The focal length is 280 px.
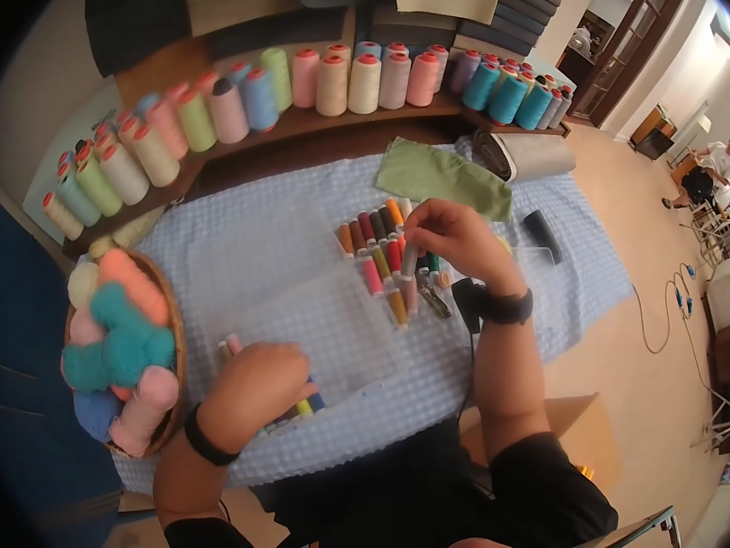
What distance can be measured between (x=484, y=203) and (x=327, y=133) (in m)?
0.33

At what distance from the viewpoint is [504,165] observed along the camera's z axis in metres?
0.49

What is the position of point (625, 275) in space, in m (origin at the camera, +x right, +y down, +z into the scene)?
(0.662, 0.003, 0.488)

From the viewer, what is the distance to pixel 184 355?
29.1 cm

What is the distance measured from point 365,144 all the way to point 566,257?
0.48 meters

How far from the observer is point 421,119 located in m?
0.54

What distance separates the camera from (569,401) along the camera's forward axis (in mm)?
672

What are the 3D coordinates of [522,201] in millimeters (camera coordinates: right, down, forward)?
(331, -155, 516)

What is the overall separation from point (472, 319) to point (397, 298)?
117 millimetres

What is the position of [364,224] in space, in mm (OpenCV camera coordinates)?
(-1, -79, 447)

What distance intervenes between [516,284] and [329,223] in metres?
0.29

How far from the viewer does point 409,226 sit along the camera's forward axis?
1.076 feet

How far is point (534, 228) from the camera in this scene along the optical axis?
479mm

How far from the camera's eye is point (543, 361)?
1.297 feet

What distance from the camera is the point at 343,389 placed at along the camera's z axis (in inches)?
14.18

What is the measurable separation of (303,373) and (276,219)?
0.27 metres

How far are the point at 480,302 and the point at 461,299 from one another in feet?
0.08

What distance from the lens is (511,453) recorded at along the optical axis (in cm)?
26.5
